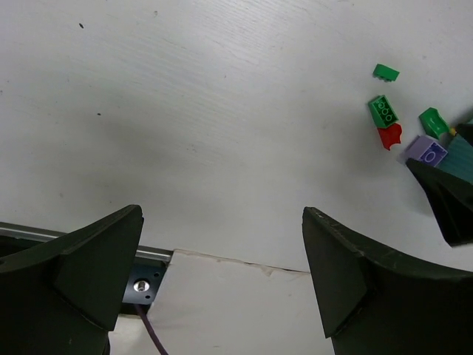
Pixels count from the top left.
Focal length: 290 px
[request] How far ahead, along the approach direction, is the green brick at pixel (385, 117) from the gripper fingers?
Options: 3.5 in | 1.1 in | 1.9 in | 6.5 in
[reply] 6.5 in
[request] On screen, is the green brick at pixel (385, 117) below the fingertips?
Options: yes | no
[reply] no
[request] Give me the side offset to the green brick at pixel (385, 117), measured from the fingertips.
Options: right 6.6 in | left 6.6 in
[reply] right 6.6 in
